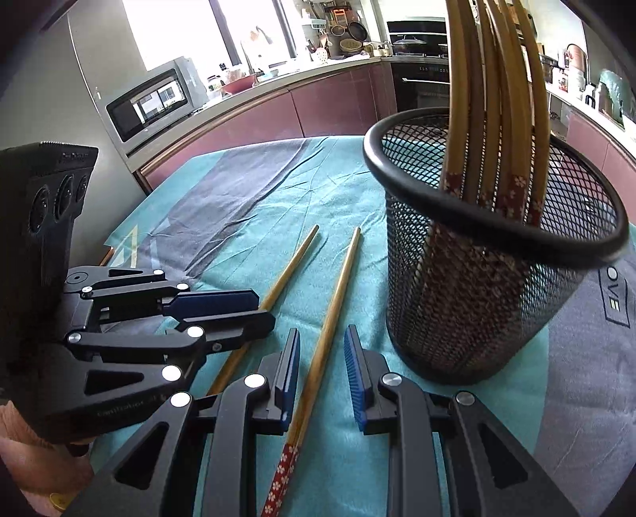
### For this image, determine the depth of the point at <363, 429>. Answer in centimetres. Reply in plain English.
The point at <363, 429> has a depth from the camera of 6.6cm.

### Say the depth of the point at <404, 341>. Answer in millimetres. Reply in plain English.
The distance between the lens and the point at <404, 341> is 105mm.

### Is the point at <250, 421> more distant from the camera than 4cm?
yes

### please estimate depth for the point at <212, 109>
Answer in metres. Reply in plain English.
The point at <212, 109> sits 0.577m from the camera.

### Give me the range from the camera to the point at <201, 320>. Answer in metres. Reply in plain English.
Along the camera's viewing axis, the point at <201, 320> is 0.107m out.

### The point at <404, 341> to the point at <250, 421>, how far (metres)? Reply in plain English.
A straight line from the point at <404, 341> to the point at <250, 421> would be 0.075m long.

